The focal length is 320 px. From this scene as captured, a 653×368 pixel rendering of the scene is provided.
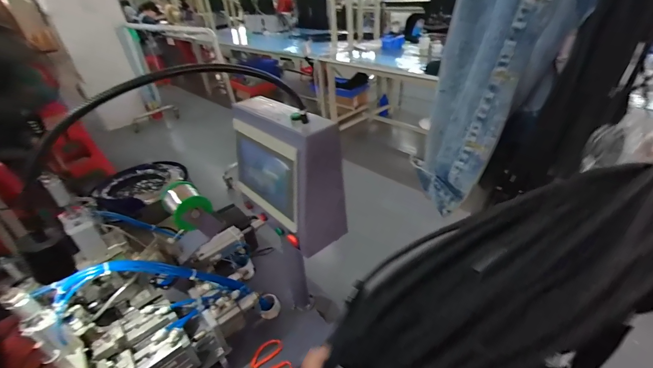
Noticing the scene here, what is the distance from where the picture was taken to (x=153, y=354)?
519 millimetres

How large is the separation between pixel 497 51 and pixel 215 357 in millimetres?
691

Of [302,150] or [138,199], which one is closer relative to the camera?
[302,150]

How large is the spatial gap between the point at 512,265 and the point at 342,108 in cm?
264.1

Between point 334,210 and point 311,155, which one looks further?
point 334,210

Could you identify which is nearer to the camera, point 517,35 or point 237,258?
point 517,35

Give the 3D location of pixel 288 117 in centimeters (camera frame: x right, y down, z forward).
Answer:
(-6.0, -10.4, 49.5)

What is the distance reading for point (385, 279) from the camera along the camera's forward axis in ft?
0.678

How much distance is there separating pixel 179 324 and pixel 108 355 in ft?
0.378

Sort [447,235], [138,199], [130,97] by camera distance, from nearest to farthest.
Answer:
[447,235] < [138,199] < [130,97]

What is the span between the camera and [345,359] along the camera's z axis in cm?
20.0

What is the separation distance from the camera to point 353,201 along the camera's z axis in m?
0.736

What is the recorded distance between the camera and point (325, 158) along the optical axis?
0.478 meters

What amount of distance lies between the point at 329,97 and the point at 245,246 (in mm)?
1940

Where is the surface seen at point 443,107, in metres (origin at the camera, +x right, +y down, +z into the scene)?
(0.214, -0.140, 0.576)

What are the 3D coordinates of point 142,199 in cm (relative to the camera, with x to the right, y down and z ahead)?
(-50.6, 4.1, 86.8)

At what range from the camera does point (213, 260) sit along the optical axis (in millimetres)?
697

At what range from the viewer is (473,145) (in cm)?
49.5

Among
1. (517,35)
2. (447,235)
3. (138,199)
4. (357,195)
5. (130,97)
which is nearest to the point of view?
(447,235)

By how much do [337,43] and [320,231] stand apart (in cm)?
225.3

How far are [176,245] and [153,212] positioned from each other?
0.964 feet

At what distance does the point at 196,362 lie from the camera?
0.559m

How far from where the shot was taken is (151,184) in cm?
101.2
